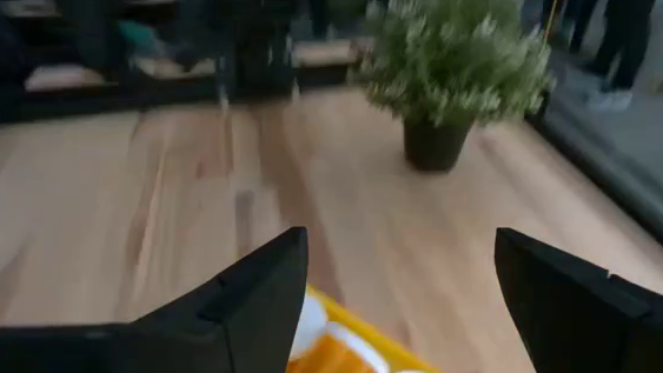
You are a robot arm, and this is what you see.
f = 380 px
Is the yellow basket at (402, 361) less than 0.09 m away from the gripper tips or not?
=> no
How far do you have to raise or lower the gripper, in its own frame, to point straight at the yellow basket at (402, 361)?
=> 0.128 m down
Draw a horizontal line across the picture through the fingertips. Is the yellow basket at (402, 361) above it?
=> no
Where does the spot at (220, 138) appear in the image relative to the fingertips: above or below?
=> above
